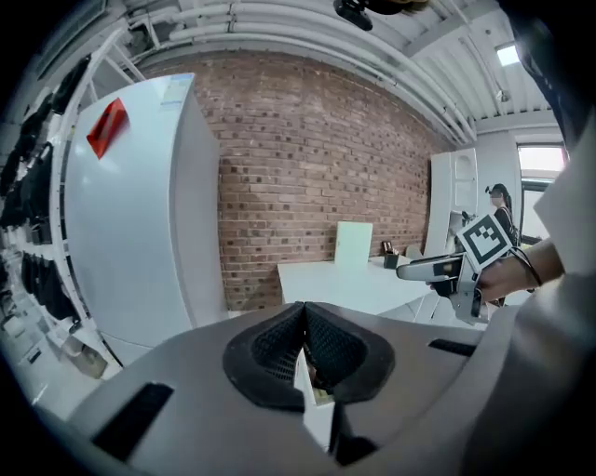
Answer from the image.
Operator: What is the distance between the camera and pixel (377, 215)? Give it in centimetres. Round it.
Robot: Around 117 cm.
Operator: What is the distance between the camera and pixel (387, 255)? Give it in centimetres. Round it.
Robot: Around 92 cm.
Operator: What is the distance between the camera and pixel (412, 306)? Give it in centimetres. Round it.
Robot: Around 78 cm.
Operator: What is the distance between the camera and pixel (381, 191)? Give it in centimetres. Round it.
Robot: Around 113 cm.
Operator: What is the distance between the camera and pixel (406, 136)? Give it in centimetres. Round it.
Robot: Around 112 cm.
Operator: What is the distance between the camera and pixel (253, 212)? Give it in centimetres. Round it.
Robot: Around 88 cm.
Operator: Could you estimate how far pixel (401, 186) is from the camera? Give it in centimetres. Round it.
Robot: Around 120 cm.
